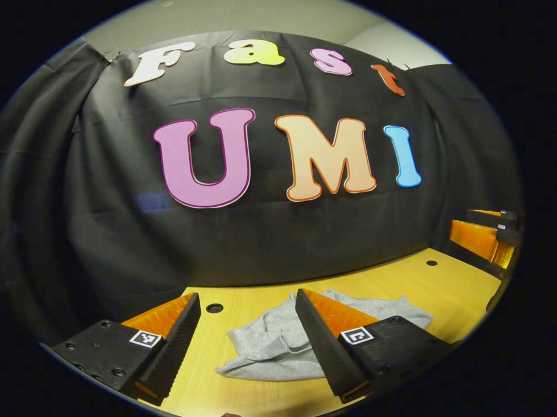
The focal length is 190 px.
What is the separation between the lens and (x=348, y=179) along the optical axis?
578 millimetres

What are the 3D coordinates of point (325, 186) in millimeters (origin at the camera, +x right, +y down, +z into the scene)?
(148, -79, 569)

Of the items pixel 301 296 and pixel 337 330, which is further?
pixel 301 296

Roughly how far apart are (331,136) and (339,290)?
571 mm

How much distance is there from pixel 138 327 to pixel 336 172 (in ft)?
1.988

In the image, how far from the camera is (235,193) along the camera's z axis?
0.518 meters

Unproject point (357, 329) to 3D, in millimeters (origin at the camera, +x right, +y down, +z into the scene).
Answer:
(44, 69, 70)

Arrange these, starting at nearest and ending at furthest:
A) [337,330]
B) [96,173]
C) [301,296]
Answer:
1. [337,330]
2. [301,296]
3. [96,173]

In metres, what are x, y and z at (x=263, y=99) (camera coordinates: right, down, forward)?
(-0.034, -0.414, 0.520)

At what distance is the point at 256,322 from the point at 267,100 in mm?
743

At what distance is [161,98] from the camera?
1.455ft

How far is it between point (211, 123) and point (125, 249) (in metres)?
0.546

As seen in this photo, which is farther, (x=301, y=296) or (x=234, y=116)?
(x=234, y=116)

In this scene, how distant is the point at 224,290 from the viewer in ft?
1.824

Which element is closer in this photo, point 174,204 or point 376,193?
point 174,204

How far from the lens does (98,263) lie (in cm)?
40.5

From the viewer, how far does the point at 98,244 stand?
40.9 centimetres

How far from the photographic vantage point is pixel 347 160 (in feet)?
1.876

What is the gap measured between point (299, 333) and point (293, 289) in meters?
0.236

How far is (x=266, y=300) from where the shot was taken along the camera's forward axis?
1.671ft

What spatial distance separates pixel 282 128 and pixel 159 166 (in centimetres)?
40.2

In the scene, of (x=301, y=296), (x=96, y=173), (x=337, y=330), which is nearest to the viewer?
(x=337, y=330)

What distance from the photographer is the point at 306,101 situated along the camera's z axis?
555 millimetres
